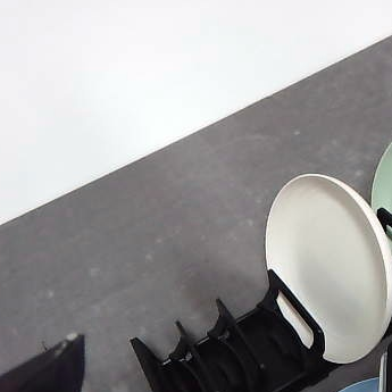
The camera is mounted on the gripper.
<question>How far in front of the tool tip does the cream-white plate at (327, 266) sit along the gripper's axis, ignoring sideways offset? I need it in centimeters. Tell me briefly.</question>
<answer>Roughly 40.0 cm.</answer>
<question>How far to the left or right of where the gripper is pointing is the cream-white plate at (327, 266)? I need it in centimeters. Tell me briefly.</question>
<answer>9.0 cm right, roughly.</answer>
